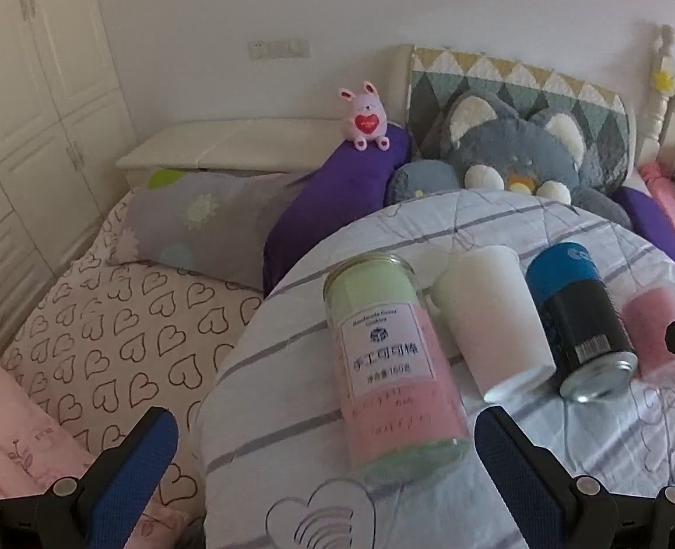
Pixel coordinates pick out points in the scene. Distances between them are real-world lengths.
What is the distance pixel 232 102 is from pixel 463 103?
94.4 centimetres

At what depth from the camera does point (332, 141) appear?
109.6 cm

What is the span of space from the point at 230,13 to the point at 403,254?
1279 millimetres

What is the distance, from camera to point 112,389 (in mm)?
689

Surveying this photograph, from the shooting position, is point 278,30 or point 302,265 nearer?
point 302,265

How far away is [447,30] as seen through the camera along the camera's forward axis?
0.875 metres

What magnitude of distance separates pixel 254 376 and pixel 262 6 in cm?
129.4

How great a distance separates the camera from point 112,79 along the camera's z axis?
132.9 centimetres

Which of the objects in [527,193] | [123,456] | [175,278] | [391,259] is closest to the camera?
[123,456]

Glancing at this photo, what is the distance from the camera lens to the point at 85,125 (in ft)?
4.186

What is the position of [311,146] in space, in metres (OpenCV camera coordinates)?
(-0.078, -0.403, 1.080)

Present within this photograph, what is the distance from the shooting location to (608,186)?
0.753 meters

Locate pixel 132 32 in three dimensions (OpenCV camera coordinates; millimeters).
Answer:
(-904, -1130, 1156)

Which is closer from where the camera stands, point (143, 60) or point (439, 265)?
point (439, 265)

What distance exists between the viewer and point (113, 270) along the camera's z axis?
0.988 m

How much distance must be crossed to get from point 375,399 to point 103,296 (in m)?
1.037

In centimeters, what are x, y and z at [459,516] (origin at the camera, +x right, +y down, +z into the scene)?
(7.1, 13.4, 16.1)

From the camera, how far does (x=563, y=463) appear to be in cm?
17.5

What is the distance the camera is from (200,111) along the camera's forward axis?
1.385m

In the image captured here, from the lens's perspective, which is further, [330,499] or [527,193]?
[527,193]

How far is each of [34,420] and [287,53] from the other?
130.2 centimetres

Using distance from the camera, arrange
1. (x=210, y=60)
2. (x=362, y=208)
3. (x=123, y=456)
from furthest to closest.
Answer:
1. (x=210, y=60)
2. (x=362, y=208)
3. (x=123, y=456)

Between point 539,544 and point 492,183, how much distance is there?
2.650 ft
